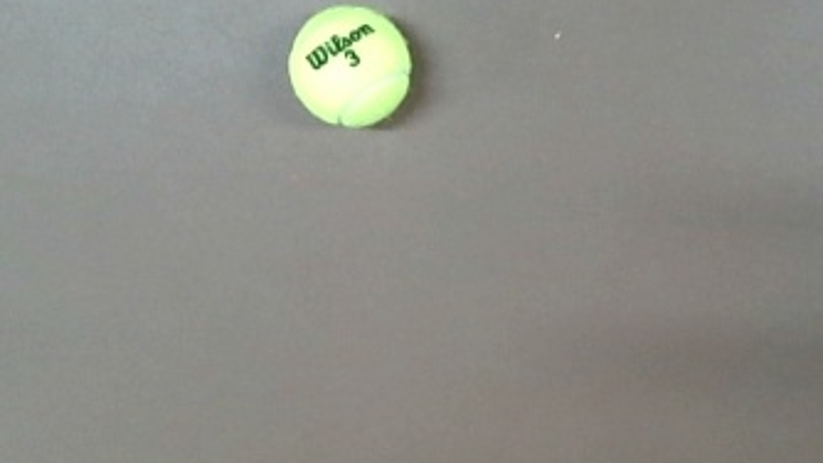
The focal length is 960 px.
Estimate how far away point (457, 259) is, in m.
0.606
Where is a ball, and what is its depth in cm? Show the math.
Location: (348, 52)
Endpoints: (289, 66), (410, 66)
Apparent span = 410 − 289 = 121 px
True span ≈ 6.7 cm
Depth = focal length × true span / apparent span = 960 × 6.7 / 121 = 53.2 cm
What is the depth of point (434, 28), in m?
0.580
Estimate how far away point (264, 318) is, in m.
0.615
